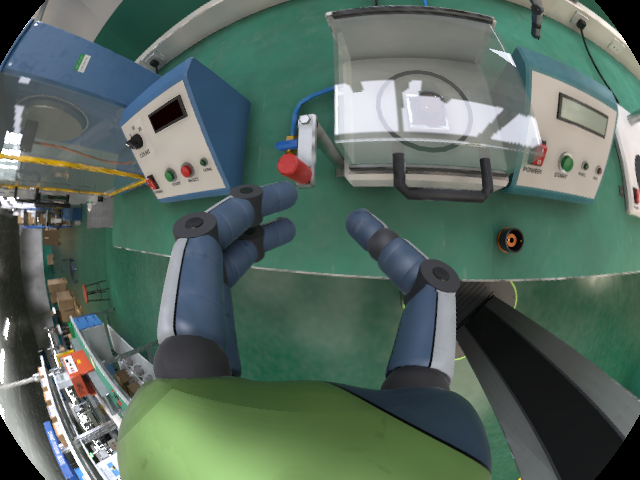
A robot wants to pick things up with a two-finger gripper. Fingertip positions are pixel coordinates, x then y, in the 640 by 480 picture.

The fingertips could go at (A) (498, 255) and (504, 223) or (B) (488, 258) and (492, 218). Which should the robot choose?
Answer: A

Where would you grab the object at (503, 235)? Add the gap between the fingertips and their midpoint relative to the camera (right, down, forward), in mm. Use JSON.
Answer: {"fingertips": [[499, 256], [501, 222]], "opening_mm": 49, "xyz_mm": [254, -1, 236]}

